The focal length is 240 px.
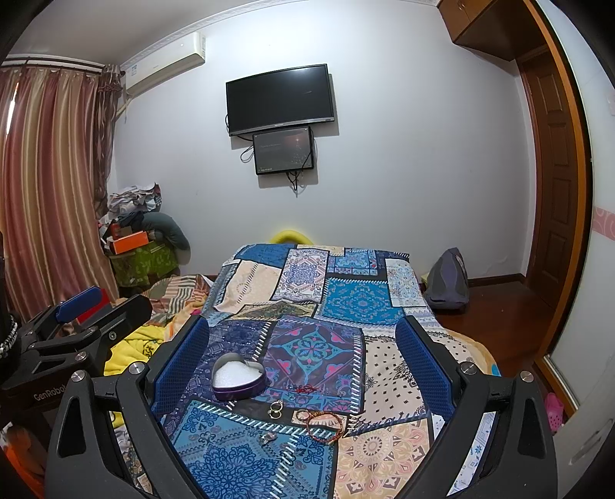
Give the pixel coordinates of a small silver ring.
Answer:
(268, 438)

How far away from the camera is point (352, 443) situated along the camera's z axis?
246mm

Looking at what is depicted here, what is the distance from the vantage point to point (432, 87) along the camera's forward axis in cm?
117.5

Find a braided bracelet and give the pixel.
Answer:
(322, 424)

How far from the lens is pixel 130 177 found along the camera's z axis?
5.670ft

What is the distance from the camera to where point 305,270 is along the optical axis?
902 mm

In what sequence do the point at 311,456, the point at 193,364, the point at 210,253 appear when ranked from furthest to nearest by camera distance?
the point at 210,253
the point at 311,456
the point at 193,364

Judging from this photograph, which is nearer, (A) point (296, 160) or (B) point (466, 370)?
(B) point (466, 370)

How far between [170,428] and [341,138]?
1641mm

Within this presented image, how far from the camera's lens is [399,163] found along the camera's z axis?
1416 millimetres

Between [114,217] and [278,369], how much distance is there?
1.914 metres

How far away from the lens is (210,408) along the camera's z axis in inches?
12.07

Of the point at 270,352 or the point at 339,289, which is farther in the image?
the point at 339,289

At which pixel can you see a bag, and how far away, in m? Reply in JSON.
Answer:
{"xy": [448, 280], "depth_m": 1.350}

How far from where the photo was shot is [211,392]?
348 millimetres

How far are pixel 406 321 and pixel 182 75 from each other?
7.422 feet

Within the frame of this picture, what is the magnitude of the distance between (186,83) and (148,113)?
456mm

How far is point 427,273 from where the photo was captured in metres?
1.636

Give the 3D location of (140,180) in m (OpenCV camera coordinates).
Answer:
(-1.458, -0.666, 1.729)

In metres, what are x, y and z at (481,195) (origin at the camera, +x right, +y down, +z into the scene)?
(1.365, -0.441, 1.365)
